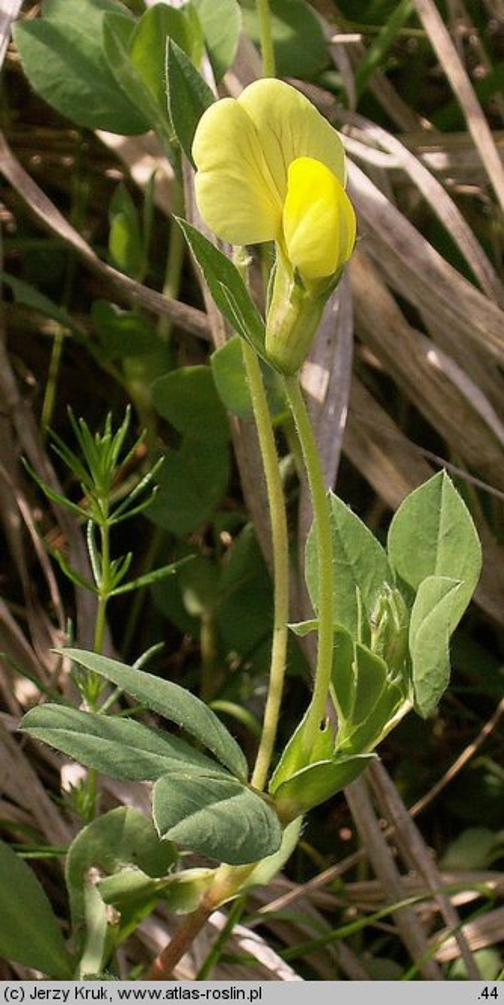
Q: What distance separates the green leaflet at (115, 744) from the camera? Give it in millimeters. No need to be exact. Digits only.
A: 204
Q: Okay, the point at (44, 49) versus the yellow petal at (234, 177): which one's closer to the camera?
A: yellow petal at (234, 177)
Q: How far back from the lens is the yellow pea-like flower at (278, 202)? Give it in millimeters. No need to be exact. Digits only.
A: 204
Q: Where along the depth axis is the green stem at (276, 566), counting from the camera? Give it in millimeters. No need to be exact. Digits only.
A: 226
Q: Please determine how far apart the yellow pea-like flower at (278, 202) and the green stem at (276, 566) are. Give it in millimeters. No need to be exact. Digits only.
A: 43
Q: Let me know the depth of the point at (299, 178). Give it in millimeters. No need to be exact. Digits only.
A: 196
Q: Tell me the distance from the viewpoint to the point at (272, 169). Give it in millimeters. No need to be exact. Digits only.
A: 201
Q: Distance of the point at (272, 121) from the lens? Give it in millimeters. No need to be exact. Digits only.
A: 201
